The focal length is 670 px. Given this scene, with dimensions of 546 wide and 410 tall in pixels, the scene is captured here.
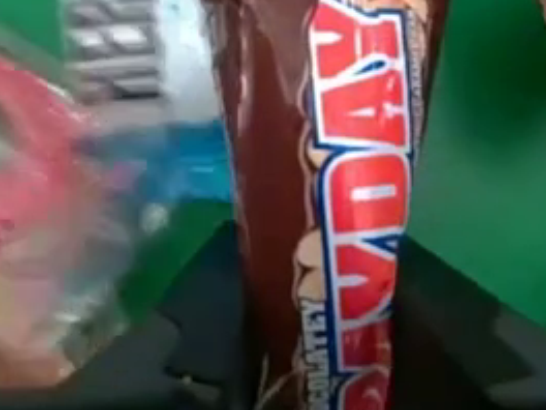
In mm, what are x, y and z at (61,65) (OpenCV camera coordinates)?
(-35, -23, 106)

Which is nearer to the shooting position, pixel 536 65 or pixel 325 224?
pixel 325 224

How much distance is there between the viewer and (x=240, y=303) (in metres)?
0.077

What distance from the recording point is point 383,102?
3.04 inches

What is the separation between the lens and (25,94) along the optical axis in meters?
0.099

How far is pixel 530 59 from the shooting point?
113mm

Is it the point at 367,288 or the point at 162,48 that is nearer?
the point at 367,288

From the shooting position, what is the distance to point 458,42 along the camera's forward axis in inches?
4.42

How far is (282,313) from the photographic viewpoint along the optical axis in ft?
0.270

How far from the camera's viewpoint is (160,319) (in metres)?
0.072

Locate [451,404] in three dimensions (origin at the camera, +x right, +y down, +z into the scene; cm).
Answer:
(1.8, 2.0, 7.1)

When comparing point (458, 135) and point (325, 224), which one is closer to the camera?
point (325, 224)

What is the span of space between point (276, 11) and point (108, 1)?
0.135 feet

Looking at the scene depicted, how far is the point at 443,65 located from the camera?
112 millimetres

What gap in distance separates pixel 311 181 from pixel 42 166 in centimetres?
4.4

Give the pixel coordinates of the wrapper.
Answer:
(317,342)

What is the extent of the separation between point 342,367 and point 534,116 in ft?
0.188

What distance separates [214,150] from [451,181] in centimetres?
4.0

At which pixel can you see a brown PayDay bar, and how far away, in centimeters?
(329,83), 7.5 centimeters
